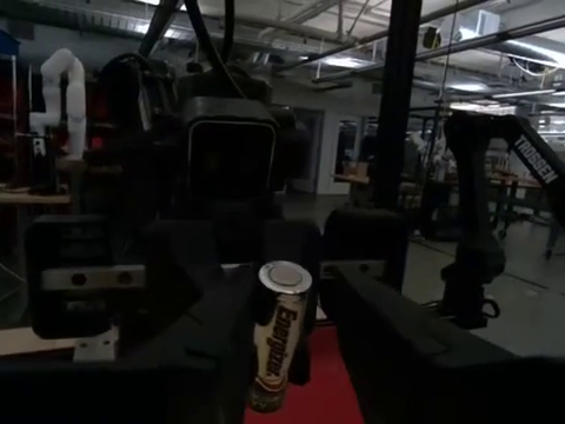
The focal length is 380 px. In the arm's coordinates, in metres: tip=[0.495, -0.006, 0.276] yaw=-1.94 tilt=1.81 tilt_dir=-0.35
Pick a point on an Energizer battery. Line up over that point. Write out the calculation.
Energizer battery: pixel (274, 336)
Where the gripper would land: (293, 360)
Error right in the image ≈ -0.006 m
Error up in the image ≈ -0.011 m, ignoring height (the point only appears above the landing spot because of the viewpoint)
Image right, in the arm's axes = (cos(yaw), sin(yaw)) = (cos(-1.94), sin(-1.94)) = (-0.361, -0.933)
Image up, in the arm's axes = (-sin(yaw), cos(yaw)) = (0.933, -0.361)
Move = error right × image right + error up × image up = -0.006 × (-0.361, -0.933) + (-0.011) × (0.933, -0.361) = (-0.008, 0.010) m
Target = tip + move = (0.495, -0.006) + (-0.008, 0.010) = (0.487, 0.004) m
Distance to move = √((-0.008)² + 0.010²) = 0.013 m
Lined up to begin with (within 0.02 m)? 0.013 < 0.02, so yes
